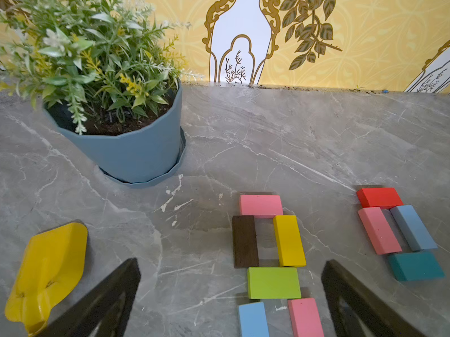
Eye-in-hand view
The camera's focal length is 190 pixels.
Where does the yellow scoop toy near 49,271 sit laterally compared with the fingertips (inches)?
Left 7.2 inches.
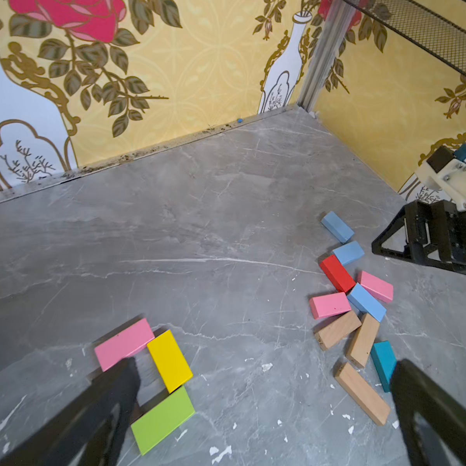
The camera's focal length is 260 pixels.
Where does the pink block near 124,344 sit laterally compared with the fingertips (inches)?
Left 6.3 inches.
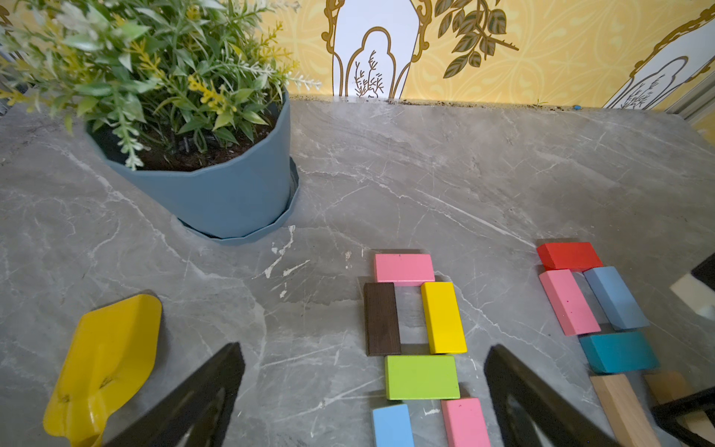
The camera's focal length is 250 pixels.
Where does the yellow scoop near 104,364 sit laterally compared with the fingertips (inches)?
Left 7.4 inches.
